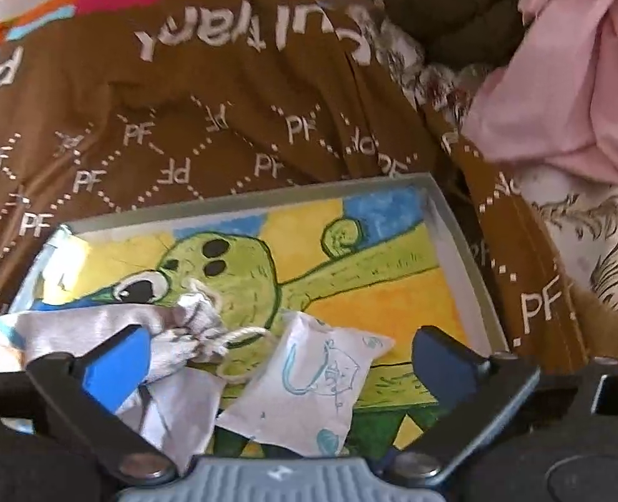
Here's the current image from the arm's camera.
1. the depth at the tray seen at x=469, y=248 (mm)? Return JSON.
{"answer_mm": 330}
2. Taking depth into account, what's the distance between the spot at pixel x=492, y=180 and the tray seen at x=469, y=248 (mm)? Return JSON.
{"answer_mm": 53}
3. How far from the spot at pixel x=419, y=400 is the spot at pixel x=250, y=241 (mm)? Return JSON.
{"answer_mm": 205}
